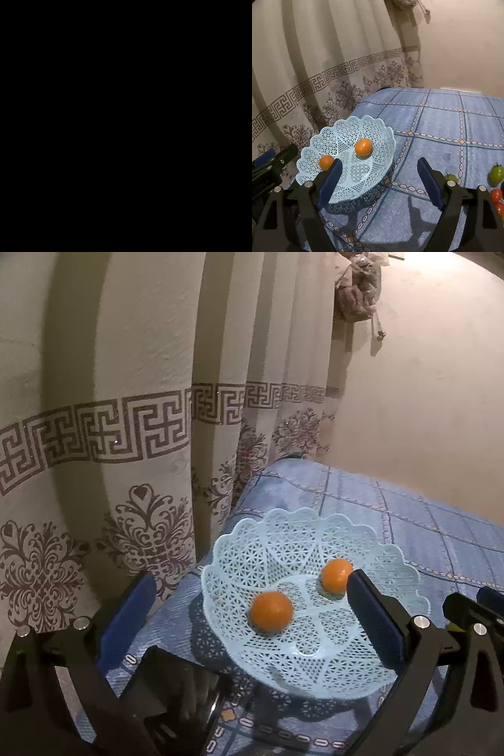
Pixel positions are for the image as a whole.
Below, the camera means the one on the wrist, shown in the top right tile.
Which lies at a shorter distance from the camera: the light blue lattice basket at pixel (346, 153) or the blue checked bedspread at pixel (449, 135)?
blue checked bedspread
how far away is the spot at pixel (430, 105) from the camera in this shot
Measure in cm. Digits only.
34.9
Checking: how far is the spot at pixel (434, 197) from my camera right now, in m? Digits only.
0.070
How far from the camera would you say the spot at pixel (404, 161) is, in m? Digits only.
0.224
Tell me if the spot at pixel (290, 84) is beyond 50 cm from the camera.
no
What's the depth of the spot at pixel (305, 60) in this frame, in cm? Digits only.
25.7
